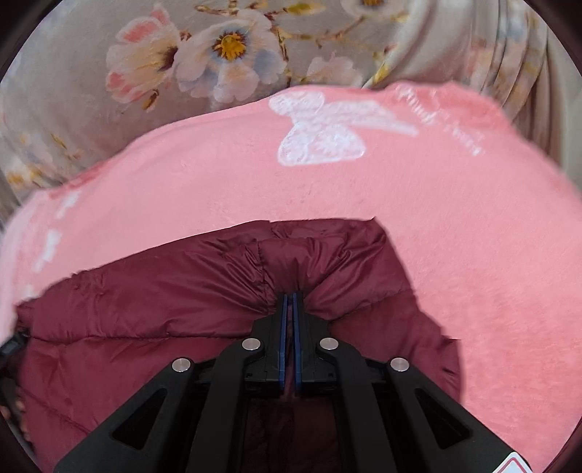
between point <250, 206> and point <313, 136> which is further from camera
point <313, 136>
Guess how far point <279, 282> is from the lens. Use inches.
4.9 inches
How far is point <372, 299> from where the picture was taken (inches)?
4.4 inches
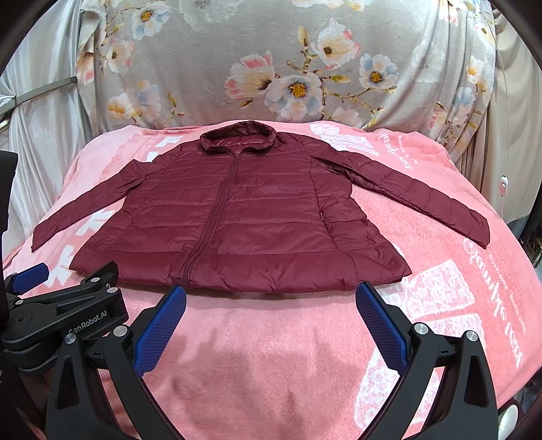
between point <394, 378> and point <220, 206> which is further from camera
point <220, 206>
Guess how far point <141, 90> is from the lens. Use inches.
22.2 inches
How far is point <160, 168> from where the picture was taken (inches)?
20.3 inches
